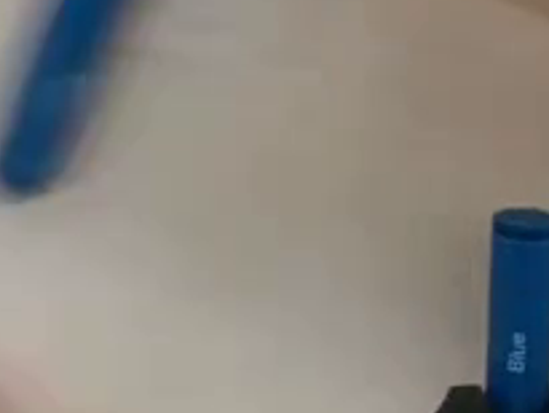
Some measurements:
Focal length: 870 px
the blue pen at (x=515, y=390) range from camera (cm): 9.7
camera range to point (x=469, y=65) (cm): 10.4
true distance the blue pen at (x=515, y=390) to point (x=330, y=76) (cm): 4.4
camera-to-point (x=202, y=301) distance (cm): 12.2
